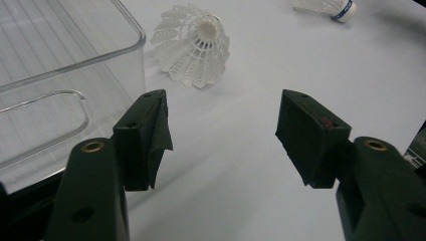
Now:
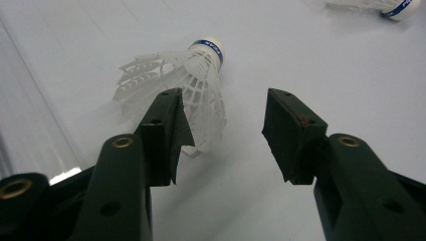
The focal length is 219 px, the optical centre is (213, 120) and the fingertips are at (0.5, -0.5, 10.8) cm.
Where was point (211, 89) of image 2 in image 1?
[214, 48]
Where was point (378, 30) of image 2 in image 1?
[331, 28]
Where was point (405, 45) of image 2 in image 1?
[350, 40]
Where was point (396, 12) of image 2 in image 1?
[341, 15]
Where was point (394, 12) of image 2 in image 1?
[340, 15]
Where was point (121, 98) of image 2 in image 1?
[154, 43]
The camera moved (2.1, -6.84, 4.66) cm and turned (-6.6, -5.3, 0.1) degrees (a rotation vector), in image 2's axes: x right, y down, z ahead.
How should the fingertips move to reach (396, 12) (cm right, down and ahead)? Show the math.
In image 1: (341, 15)
Lens distortion: small
With the camera's turn undone = (341, 15) rotated by (6.6, 5.3, -0.1) degrees = (380, -27)
Shift in y = -27 − 12 = -39 px
Pixels from centre = -27 − 120 = -147 px
Depth = (focal length × move down − pixels from centre × move ahead) / shift = (219 × (-6.84) − (-147) × 4.66) / (-39) = (-1497.96 − (-685.02)) / (-39) = -812.94 / (-39) = 20.8 cm
Right of the camera ≈ 17.6 cm
Down from the camera ≈ -10.4 cm
From the fingertips = (right, down, depth) − fingertips = (17.6, -10.4, 20.8) − (0.5, -0.5, 10.8) = (17.1, -9.9, 10.0) cm
Between the fingers? no
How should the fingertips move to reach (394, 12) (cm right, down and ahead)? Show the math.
In image 1: (340, 15)
Lens distortion: small
With the camera's turn undone = (340, 15) rotated by (6.6, 5.3, -0.1) degrees = (379, -26)
Shift in y = -26 − 12 = -38 px
Pixels from centre = -26 − 120 = -146 px
Depth = (focal length × move down − pixels from centre × move ahead) / shift = (219 × (-6.84) − (-146) × 4.66) / (-38) = (-1497.96 − (-680.36)) / (-38) = -817.6 / (-38) = 21.5 cm
Right of the camera ≈ 17.9 cm
Down from the camera ≈ -10.8 cm
From the fingertips = (right, down, depth) − fingertips = (17.9, -10.8, 21.5) − (0.5, -0.5, 10.8) = (17.4, -10.3, 10.7) cm
Between the fingers? no
